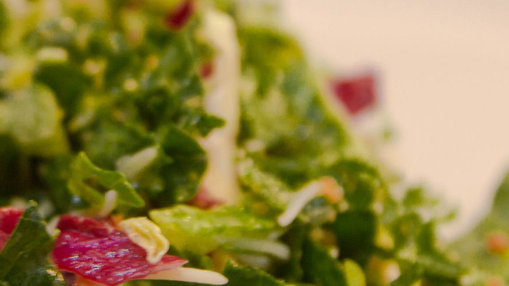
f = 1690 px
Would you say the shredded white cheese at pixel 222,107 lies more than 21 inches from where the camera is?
no
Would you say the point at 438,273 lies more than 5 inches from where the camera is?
yes
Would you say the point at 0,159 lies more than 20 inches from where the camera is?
no
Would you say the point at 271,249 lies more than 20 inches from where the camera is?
no
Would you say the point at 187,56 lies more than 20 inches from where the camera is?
no
